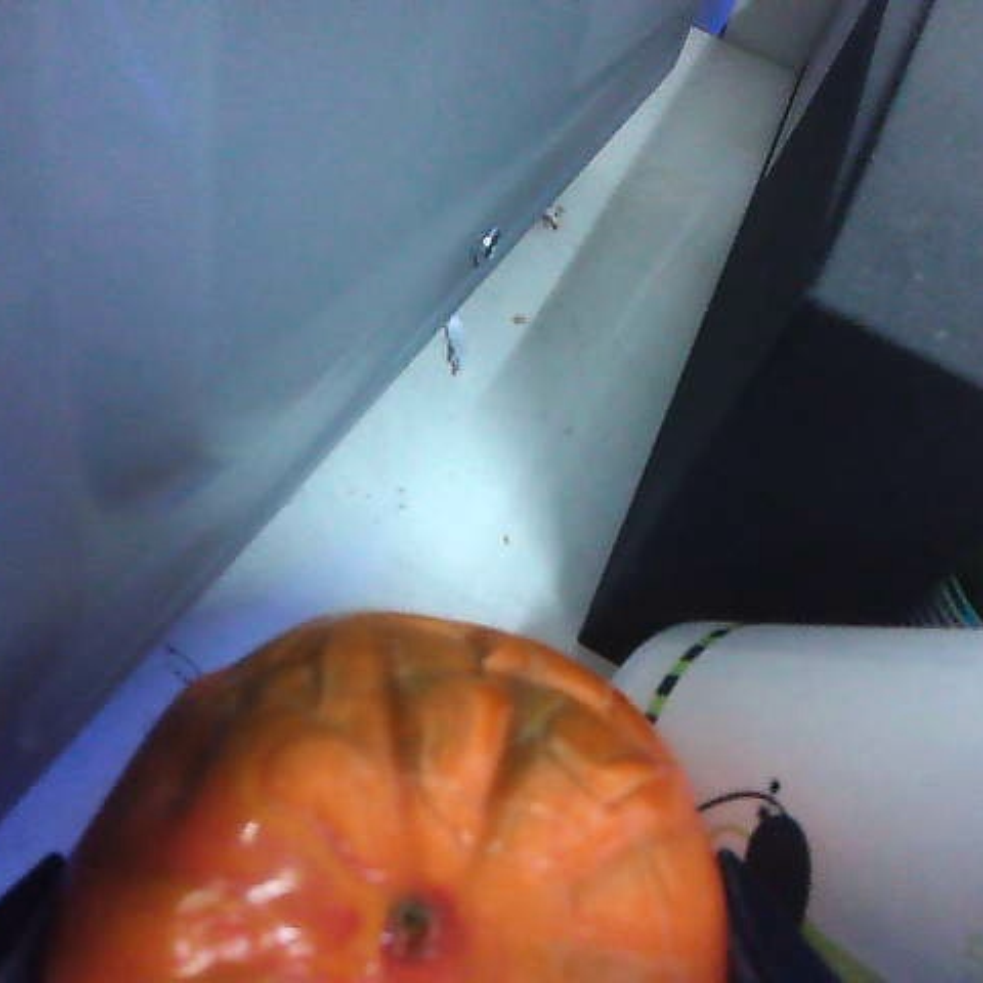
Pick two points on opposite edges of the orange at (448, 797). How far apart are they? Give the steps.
Real span: about 5.7 cm
Edge pixels: (109, 797), (691, 797)
Span in the image = 691 - 109 = 582 px
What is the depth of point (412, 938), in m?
0.080
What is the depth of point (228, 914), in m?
0.076
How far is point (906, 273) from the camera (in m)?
0.111
